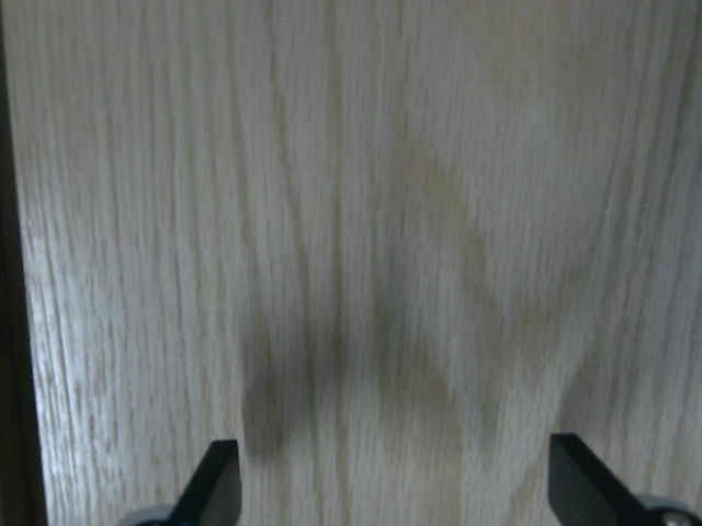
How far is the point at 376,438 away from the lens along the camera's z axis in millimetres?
173

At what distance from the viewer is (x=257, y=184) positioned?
0.515ft

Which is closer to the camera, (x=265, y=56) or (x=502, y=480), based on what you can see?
(x=265, y=56)

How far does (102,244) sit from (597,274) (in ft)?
0.517

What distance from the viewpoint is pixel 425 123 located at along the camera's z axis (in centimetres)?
15.5

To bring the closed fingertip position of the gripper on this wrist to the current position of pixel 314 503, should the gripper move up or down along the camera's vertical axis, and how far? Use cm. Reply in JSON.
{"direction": "down", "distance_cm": 2.5}

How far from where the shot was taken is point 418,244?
0.530 feet

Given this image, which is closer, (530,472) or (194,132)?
(194,132)

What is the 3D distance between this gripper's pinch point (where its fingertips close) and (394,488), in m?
0.025

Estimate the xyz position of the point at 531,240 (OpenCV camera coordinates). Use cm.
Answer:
(5.7, -0.8, 16.2)

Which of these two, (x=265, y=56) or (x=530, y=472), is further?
(x=530, y=472)

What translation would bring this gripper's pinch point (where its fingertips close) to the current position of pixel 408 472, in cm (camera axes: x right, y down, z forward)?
(0.7, 1.4, 1.5)

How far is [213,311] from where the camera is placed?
163 mm

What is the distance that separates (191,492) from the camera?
0.116 metres

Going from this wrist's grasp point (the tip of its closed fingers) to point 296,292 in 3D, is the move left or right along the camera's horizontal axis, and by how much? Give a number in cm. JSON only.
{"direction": "left", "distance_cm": 3.0}

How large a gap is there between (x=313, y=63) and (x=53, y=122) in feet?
0.261

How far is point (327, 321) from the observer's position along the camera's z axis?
0.541 ft

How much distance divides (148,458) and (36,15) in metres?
0.141

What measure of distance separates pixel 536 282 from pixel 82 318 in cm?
14.6

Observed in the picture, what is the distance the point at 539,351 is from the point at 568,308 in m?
0.017

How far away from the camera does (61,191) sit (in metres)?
0.155

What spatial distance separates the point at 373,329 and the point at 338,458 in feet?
0.154

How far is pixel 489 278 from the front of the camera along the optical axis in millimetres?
164

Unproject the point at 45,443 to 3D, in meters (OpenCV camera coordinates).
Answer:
(-0.101, 0.059, 0.168)

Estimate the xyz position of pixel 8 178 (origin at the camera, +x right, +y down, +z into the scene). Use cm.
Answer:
(-10.5, -2.7, 15.5)
